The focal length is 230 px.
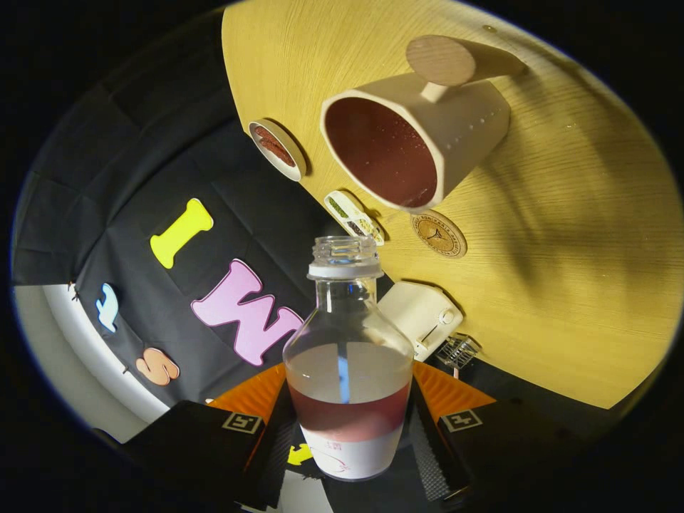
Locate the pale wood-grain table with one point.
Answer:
(576, 285)

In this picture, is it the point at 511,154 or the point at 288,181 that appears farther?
the point at 288,181

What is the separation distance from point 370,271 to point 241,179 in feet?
2.66

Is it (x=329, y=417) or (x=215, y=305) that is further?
(x=215, y=305)

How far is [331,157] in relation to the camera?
0.42 metres

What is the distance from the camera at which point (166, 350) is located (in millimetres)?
672

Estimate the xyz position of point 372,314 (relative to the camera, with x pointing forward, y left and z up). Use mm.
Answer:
(103, -14, -30)

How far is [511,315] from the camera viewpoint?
33.4 centimetres

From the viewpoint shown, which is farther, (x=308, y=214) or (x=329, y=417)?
(x=308, y=214)

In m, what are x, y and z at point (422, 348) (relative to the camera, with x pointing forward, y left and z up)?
(0.435, -0.167, -0.221)

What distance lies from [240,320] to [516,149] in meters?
0.85

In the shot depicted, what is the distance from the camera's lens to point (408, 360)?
96 mm

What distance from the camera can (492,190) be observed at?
0.657ft

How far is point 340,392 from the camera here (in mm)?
84

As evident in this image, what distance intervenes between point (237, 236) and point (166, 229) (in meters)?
0.32

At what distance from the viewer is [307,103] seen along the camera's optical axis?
1.023 feet

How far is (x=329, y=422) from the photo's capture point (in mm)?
84
